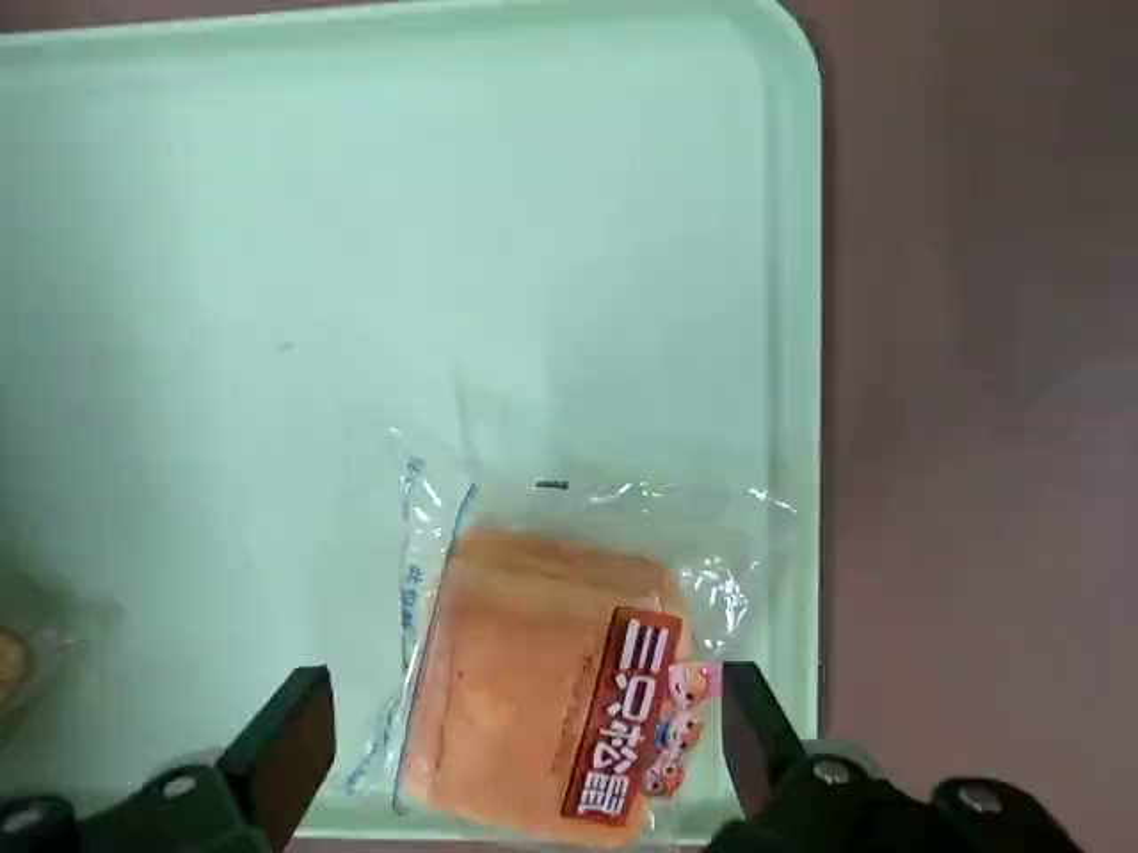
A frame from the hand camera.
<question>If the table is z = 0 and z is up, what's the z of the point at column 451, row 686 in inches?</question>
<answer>around 1.3 inches</answer>
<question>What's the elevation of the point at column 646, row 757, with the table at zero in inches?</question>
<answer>around 1.3 inches</answer>
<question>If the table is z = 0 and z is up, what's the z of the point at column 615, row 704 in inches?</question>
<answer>around 1.4 inches</answer>
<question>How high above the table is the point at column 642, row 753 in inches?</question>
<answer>around 1.4 inches</answer>
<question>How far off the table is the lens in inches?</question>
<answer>around 8.6 inches</answer>
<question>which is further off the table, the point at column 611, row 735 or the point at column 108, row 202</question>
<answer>the point at column 611, row 735</answer>
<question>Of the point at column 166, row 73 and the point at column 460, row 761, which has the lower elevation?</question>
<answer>the point at column 166, row 73</answer>
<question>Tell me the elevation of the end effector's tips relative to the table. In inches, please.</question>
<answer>around 2.9 inches</answer>
